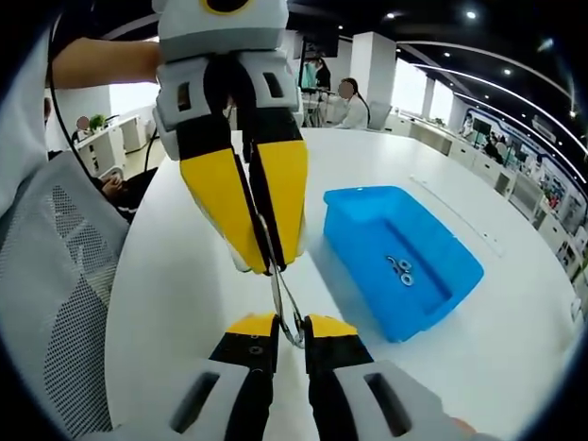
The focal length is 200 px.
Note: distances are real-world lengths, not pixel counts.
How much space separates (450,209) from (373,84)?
159.11 inches

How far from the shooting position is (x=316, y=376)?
0.055 meters

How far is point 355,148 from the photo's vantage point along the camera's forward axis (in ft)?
1.803

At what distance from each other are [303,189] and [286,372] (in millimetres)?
129

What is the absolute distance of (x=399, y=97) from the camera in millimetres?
3657

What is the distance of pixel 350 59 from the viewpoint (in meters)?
3.237

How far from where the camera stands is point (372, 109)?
1.980 m

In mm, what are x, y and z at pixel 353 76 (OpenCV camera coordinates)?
(1256, -3064, 3282)

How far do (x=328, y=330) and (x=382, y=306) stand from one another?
3.30 inches

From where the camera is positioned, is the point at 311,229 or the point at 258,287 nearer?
the point at 258,287

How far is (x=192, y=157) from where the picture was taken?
0.065 m

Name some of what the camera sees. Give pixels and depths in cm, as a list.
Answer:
- container [405, 259]: 21.0 cm

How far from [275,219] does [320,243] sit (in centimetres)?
16.3

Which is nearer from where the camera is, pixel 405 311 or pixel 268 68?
pixel 268 68

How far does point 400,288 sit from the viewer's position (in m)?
0.122

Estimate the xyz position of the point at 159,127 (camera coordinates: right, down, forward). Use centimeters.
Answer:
(-6.0, -4.2, 6.8)

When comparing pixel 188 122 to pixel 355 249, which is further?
pixel 355 249

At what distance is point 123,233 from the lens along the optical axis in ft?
0.689
